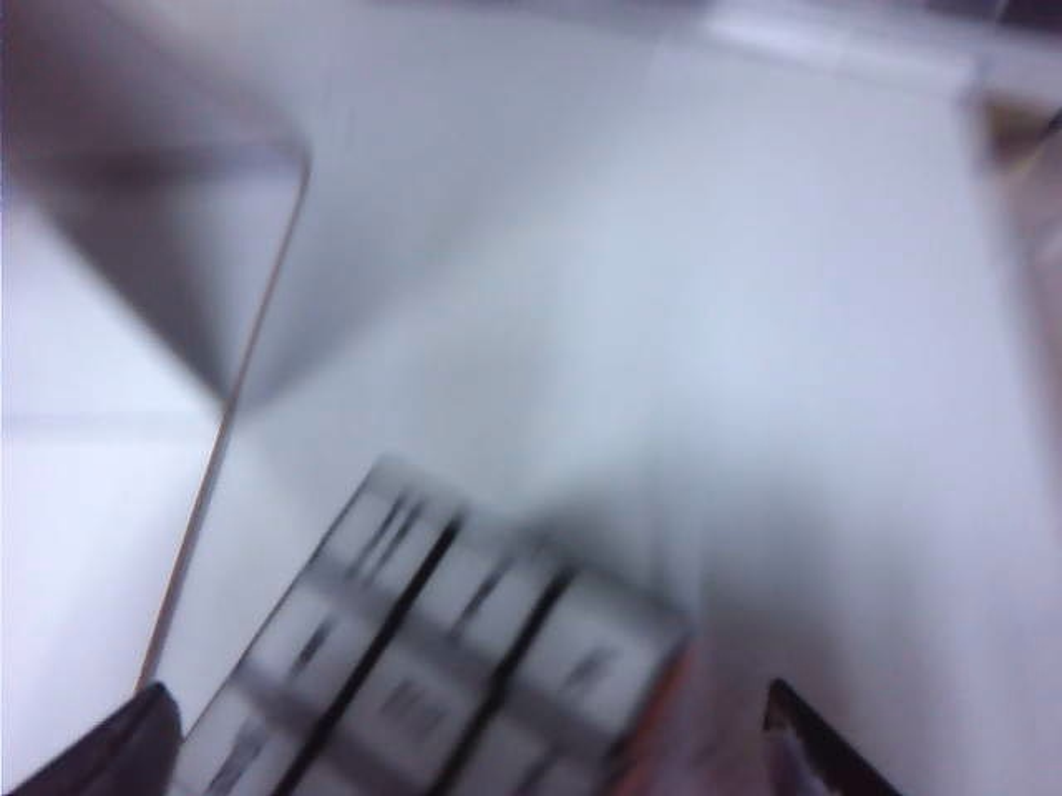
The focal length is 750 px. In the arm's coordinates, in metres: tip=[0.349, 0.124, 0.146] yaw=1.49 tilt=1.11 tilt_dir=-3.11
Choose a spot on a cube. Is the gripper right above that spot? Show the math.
Cube: pixel (432, 665)
Going straight down, the gripper lands at: (485, 698)
Error right in the image ≈ -0.007 m
Error up in the image ≈ 0.004 m
Image right, in the arm's axes = (cos(yaw), sin(yaw)) = (cos(1.49), sin(1.49)) = (0.081, 0.997)
Image up, in the arm's axes = (-sin(yaw), cos(yaw)) = (-0.997, 0.081)
Move = error right × image right + error up × image up = -0.007 × (0.081, 0.997) + 0.004 × (-0.997, 0.081) = (-0.005, -0.007) m
Target = tip + move = (0.349, 0.124) + (-0.005, -0.007) = (0.344, 0.117) m
Distance to move = √((-0.005)² + (-0.007)²) = 0.009 m
Lined up (within 0.02 m)? 0.009 < 0.02, so yes
